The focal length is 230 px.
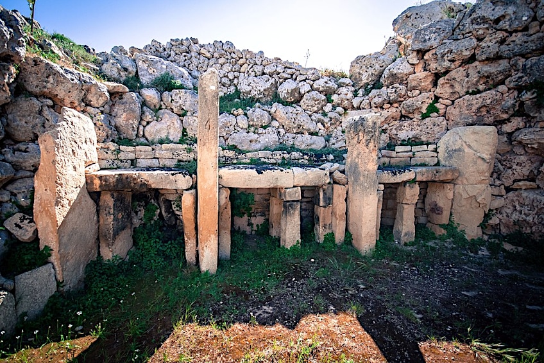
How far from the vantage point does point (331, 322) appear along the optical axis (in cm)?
369

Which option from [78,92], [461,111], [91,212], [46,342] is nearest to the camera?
[46,342]

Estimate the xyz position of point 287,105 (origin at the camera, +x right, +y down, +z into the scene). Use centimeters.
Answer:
(58, -277, 843)

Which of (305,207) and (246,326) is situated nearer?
(246,326)

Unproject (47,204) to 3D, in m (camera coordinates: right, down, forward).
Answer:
(-3.54, 0.36, 3.63)

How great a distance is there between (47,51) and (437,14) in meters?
12.2

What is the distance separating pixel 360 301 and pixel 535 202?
18.4ft

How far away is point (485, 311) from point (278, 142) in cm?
629

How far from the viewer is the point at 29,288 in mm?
3402

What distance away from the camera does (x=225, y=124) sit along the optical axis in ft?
24.8

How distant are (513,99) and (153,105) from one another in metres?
10.0

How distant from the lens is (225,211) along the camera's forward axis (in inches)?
213

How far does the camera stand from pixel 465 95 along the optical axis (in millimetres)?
6773

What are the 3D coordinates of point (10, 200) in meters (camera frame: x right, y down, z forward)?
(-4.37, 0.32, 3.84)

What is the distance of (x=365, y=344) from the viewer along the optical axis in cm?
328

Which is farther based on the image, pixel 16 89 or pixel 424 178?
pixel 424 178

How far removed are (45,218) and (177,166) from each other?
276 centimetres

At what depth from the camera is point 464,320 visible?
147 inches

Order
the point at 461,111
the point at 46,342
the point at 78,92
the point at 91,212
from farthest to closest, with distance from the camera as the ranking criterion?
the point at 461,111, the point at 78,92, the point at 91,212, the point at 46,342

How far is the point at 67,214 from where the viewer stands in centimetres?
384

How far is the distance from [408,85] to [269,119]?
4.70m

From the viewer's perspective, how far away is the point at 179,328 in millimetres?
3467

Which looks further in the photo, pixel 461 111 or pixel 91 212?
pixel 461 111
